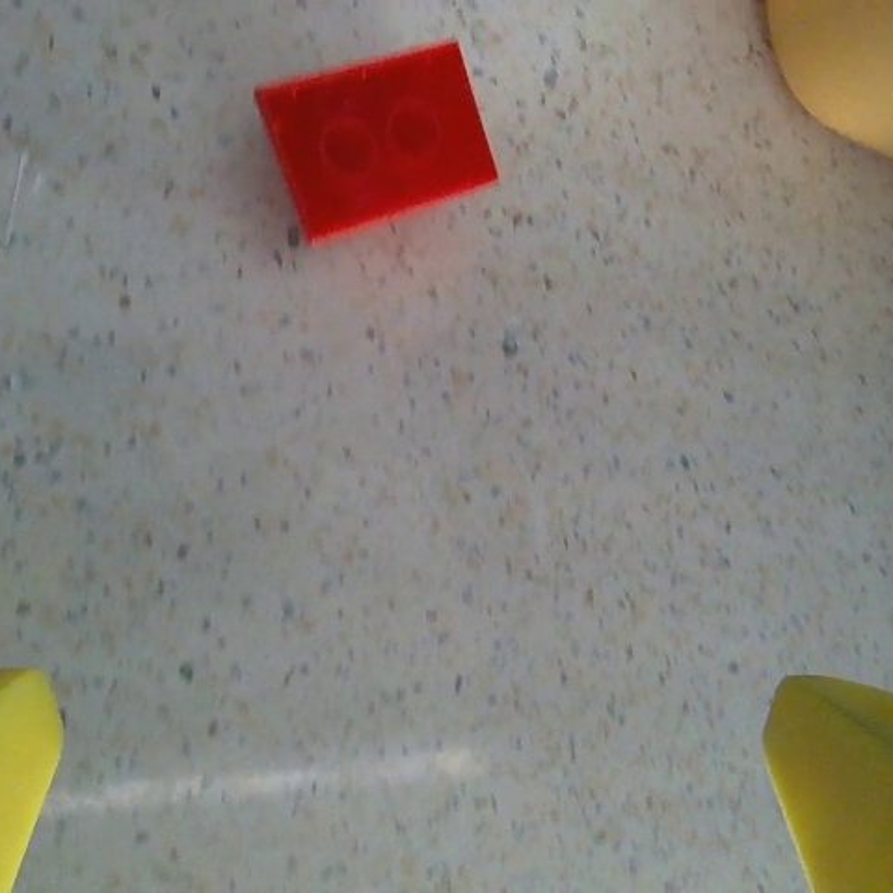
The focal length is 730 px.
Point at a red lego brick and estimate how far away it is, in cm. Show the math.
Position in the image: (382, 138)
Opposite edges: (355, 66), (400, 213)
Apparent span = √((400 - 355)² + (213 - 66)²) = 154 px
True span ≈ 3.1 cm
Depth = focal length × true span / apparent span = 730 × 3.1 / 154 = 14.7 cm
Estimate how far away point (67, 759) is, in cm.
16.0
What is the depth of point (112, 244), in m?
0.155
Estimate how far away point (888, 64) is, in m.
0.190
